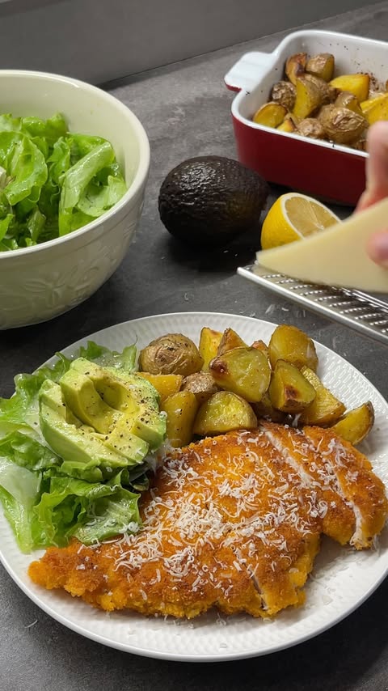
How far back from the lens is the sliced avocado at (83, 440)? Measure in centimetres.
76.6 cm
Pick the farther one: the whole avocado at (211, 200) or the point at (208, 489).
the whole avocado at (211, 200)
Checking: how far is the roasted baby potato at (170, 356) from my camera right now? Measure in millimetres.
852 mm
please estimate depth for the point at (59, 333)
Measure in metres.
0.949 m
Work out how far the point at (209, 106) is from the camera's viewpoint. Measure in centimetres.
122.7 cm
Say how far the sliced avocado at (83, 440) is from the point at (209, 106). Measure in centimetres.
57.1 cm
